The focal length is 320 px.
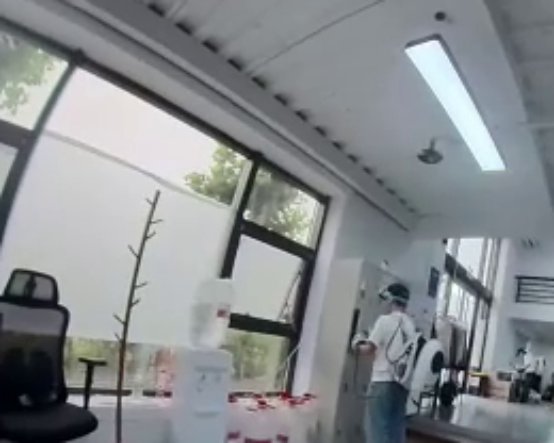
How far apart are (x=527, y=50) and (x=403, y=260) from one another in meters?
2.989

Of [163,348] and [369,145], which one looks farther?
[369,145]

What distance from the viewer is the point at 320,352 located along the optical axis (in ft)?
9.616

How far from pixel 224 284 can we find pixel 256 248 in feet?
3.135

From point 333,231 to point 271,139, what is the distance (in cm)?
109.3

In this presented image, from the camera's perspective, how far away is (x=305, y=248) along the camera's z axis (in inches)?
139.59

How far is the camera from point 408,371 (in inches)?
80.13

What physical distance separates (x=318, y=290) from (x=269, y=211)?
915 mm

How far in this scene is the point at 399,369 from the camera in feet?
6.772

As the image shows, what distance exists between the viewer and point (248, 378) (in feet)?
10.009

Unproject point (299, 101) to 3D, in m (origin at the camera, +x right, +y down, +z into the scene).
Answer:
(0.139, -1.025, 2.972)

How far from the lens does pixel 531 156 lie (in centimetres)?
205.6

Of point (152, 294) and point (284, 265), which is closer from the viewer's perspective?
point (152, 294)

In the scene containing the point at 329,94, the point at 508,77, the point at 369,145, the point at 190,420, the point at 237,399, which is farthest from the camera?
the point at 369,145

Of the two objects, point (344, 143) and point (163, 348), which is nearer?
point (163, 348)

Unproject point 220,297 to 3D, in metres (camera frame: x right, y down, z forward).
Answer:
(-0.393, 0.485, 2.303)

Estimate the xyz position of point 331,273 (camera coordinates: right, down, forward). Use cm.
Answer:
(50.9, 49.6, 320.5)

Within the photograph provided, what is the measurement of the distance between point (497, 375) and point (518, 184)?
2.707m

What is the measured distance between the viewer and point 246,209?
324.5 cm

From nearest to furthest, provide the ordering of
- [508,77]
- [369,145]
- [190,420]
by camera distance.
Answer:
1. [508,77]
2. [190,420]
3. [369,145]

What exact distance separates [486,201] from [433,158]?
1409 millimetres

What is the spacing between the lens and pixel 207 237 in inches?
119.38

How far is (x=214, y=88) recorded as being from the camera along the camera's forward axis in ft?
9.252
